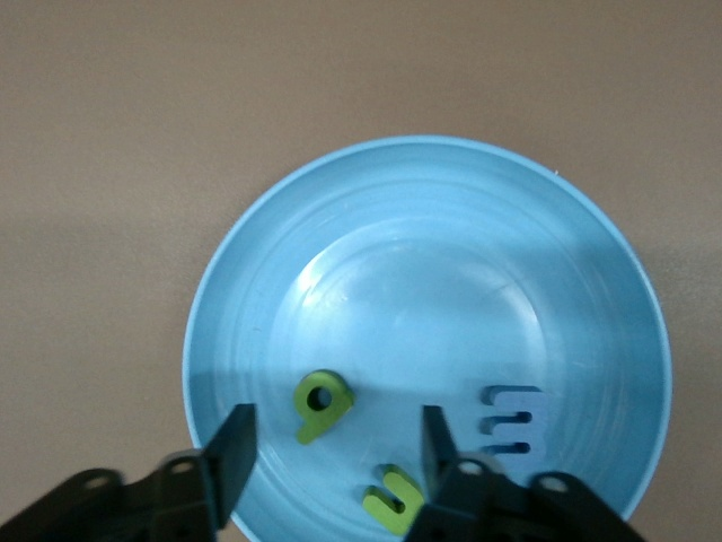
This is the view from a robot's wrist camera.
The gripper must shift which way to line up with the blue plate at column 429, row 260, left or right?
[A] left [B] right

B

